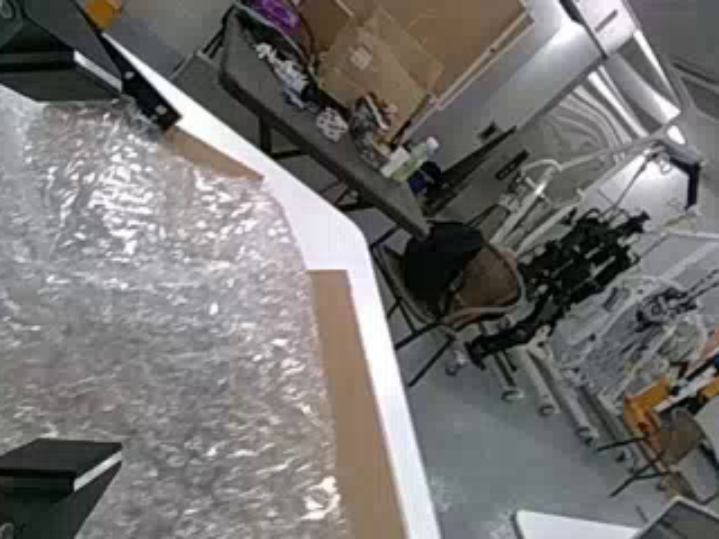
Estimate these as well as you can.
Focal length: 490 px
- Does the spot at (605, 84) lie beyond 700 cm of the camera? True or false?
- False.
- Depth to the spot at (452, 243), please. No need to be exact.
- Around 202 cm.
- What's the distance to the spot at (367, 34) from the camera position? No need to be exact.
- The spot at (367, 34) sits about 165 cm away.
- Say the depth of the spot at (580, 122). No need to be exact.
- About 460 cm from the camera.
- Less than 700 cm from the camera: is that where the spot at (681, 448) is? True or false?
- True.
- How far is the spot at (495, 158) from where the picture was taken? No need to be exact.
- Depth: 452 cm.
